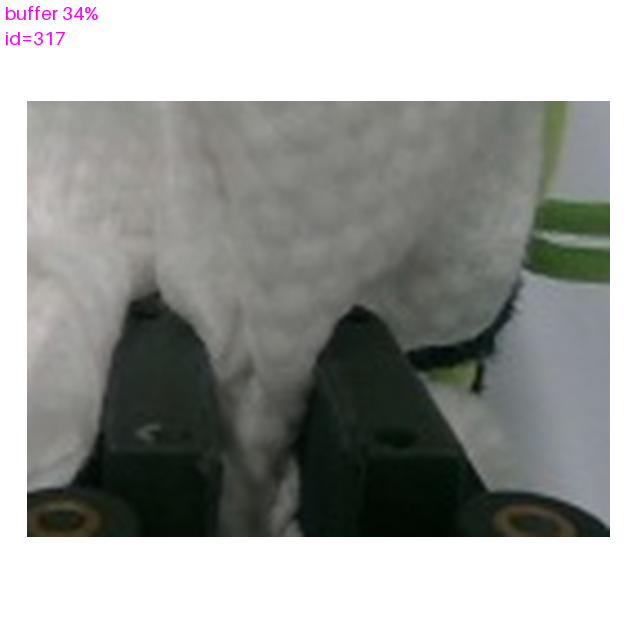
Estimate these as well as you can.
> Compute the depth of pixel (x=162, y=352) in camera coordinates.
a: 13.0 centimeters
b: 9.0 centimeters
b
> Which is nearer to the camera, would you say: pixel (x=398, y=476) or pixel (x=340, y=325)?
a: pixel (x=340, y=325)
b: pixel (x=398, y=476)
b
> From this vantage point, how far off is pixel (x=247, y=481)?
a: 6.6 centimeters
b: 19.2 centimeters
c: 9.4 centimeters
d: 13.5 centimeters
c
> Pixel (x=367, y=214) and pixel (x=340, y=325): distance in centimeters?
1.4 centimeters.
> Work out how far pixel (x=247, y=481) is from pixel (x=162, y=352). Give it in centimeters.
1.5 centimeters.
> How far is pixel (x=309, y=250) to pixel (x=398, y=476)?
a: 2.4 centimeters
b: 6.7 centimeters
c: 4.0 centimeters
a
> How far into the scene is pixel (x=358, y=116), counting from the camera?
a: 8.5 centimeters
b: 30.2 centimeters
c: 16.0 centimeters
a
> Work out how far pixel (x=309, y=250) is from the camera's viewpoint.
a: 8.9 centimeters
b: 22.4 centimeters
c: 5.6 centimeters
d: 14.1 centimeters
a
